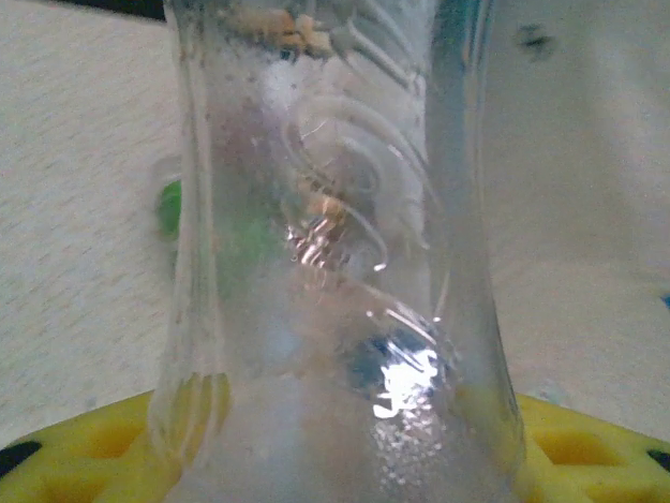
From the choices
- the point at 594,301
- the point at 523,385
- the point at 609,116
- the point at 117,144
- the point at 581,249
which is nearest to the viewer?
the point at 609,116

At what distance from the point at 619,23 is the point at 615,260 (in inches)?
4.76

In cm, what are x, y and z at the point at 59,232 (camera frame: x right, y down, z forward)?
(-19.7, -1.4, 29.5)

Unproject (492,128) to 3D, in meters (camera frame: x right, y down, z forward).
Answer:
(0.093, -0.073, 0.244)

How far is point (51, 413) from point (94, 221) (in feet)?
0.452

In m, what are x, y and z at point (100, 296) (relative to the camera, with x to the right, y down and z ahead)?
(-0.160, 0.031, 0.283)

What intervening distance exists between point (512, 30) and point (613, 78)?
6.8 cm

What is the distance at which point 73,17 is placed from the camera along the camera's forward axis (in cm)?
41.6

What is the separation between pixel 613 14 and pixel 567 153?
0.062m

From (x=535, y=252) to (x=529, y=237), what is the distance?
0.011m

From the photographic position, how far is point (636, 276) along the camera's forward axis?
0.234 metres

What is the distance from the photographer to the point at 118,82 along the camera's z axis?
15.51 inches

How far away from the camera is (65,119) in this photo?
0.347 meters

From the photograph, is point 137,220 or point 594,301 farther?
point 137,220

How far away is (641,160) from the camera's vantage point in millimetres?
187

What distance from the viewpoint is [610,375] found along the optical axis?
1.487ft

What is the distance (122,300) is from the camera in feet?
0.946

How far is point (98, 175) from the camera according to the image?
0.332m

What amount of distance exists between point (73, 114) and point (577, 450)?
1.371 ft

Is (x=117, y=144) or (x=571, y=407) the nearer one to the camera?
(x=117, y=144)

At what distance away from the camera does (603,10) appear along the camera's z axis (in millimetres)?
181

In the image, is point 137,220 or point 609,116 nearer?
point 609,116

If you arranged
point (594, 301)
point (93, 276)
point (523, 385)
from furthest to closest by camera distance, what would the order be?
1. point (523, 385)
2. point (93, 276)
3. point (594, 301)
